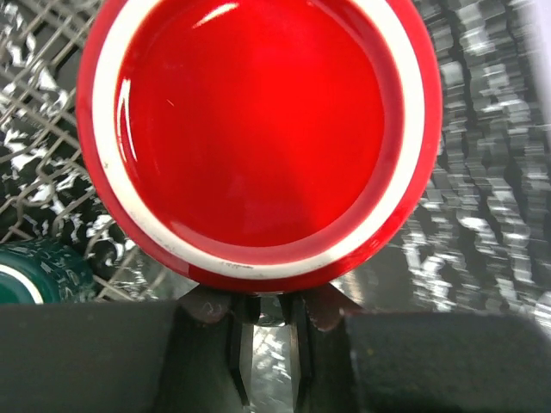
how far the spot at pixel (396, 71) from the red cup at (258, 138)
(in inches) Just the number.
1.3
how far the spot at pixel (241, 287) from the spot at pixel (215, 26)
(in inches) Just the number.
2.4
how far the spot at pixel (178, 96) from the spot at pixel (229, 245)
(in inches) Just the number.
1.5
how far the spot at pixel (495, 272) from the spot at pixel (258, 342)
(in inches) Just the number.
12.8
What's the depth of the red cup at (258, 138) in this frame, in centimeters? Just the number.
8.2
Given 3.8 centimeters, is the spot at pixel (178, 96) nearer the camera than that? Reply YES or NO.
NO.
